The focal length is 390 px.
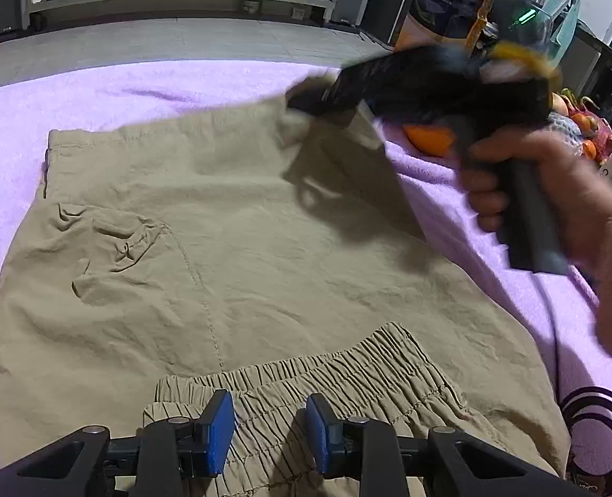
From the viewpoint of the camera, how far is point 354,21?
217.6cm

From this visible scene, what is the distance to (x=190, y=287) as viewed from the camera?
0.200 metres

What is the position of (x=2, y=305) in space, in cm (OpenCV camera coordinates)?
(-15.6, 2.3, 15.9)

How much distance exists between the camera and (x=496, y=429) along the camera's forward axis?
161 millimetres

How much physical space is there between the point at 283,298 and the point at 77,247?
0.392ft

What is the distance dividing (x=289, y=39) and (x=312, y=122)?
1.800 metres

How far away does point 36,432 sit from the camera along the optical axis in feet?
0.424

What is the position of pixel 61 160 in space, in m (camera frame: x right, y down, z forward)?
(-0.171, -0.070, 0.239)

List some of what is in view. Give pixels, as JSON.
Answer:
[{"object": "black coiled cable", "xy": [601, 436]}]

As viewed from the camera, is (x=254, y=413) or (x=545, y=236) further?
(x=545, y=236)

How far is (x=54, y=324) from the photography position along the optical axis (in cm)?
16.0

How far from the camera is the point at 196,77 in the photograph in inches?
15.41

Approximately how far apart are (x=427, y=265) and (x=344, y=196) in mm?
82

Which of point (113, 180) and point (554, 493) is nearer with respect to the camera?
point (554, 493)

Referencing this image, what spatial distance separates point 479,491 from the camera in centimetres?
6.2

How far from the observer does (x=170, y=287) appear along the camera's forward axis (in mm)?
197

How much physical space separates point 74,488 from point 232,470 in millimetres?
84

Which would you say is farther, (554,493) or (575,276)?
(575,276)
